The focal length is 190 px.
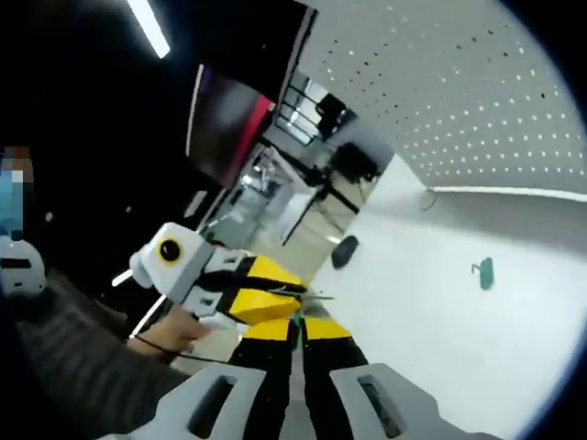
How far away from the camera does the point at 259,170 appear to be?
17.052 ft

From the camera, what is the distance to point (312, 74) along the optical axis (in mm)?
269

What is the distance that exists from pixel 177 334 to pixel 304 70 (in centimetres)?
47.9

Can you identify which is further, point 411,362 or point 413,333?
point 413,333

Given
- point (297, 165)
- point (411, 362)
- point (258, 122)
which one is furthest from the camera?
point (297, 165)

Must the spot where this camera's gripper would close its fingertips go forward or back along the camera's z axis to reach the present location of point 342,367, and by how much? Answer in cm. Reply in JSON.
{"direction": "back", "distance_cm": 7.1}

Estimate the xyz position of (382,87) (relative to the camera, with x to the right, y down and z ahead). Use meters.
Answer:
(0.126, -0.206, 0.211)

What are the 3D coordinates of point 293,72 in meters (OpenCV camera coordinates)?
(-0.101, -3.944, 3.818)

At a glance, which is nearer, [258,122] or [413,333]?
[413,333]

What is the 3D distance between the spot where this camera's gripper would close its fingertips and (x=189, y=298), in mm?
125

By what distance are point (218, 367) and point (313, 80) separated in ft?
1.306

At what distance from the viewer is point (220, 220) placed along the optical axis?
5.492m

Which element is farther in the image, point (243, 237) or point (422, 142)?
point (243, 237)

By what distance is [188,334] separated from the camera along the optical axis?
0.211 meters

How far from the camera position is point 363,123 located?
2026 millimetres

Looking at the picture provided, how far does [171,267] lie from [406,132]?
0.384 meters

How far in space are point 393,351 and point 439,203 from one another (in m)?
0.292

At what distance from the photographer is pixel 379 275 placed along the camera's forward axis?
1.197ft

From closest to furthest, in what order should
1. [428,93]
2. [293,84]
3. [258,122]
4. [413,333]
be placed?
[428,93] → [413,333] → [258,122] → [293,84]

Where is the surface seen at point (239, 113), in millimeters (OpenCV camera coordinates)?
(-205, -409, 590)

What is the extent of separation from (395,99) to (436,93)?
0.072 meters

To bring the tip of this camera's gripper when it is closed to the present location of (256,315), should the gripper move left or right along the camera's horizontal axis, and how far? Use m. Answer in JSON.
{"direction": "left", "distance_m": 0.038}

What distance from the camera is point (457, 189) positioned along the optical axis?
282 mm

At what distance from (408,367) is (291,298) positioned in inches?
9.15

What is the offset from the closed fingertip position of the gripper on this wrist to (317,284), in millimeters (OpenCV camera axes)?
(49, 112, 421)

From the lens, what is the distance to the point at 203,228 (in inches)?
217.91

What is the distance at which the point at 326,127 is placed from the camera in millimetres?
2611
